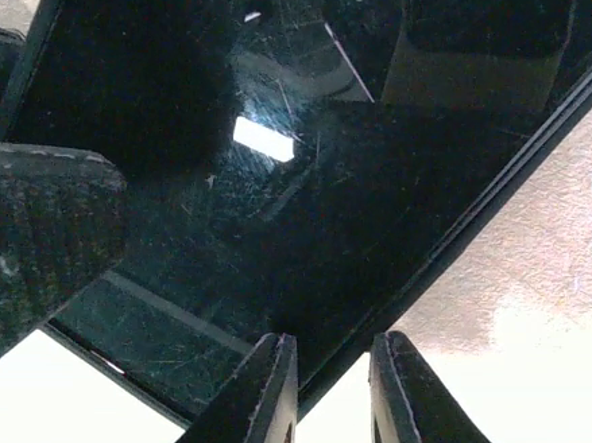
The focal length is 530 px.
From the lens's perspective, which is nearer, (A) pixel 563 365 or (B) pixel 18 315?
(B) pixel 18 315

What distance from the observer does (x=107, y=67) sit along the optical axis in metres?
0.09

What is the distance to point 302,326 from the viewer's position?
96 millimetres

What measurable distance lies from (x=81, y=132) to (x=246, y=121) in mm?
30

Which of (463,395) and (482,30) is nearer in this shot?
(482,30)

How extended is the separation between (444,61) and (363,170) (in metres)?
0.02

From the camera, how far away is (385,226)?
8.6 cm

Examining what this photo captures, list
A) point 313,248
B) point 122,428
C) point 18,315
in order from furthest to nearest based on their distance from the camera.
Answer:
point 122,428, point 313,248, point 18,315

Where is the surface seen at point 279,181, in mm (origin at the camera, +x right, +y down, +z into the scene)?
(-3, -7, 86)

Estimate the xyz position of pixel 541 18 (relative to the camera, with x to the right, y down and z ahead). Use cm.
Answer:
(3.4, -2.8, 6.9)

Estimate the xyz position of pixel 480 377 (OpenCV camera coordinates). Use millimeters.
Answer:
(36, 30, 102)

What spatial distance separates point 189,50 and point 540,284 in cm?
7.2

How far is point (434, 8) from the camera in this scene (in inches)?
2.83

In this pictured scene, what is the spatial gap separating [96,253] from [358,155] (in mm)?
40

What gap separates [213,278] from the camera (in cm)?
9.6

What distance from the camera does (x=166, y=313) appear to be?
10.1cm

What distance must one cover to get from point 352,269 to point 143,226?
0.04 m

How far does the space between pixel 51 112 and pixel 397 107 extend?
0.191 feet

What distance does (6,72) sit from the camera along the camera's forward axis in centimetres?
9.5

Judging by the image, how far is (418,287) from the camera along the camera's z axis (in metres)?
0.09

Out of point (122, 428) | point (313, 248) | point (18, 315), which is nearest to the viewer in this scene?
point (18, 315)

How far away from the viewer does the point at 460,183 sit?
0.08m

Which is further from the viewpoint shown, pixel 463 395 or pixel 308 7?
pixel 463 395
